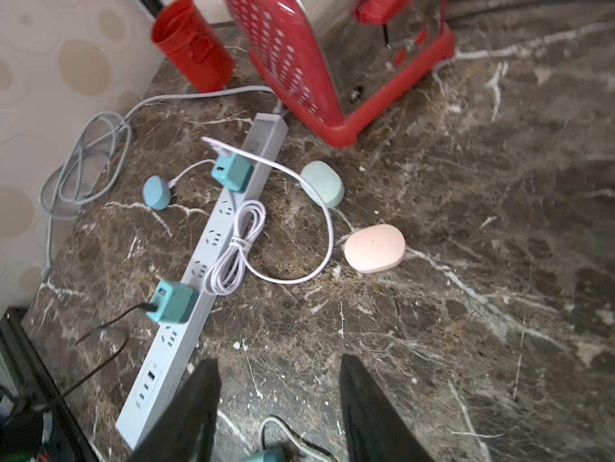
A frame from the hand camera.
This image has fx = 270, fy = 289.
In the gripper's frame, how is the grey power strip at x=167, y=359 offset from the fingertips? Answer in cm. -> left by 13.8 centimetres / down by 20.7 centimetres / forward by 16.2 centimetres
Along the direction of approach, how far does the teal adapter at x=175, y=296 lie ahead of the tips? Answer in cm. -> 17.8 centimetres
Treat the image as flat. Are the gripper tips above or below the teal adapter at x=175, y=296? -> below
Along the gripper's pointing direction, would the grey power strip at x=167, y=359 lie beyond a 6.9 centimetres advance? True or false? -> true
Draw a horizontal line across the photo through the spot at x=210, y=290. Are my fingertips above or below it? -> below
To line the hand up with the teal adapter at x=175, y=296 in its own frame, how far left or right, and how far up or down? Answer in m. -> left by 0.120 metres / down by 0.128 metres
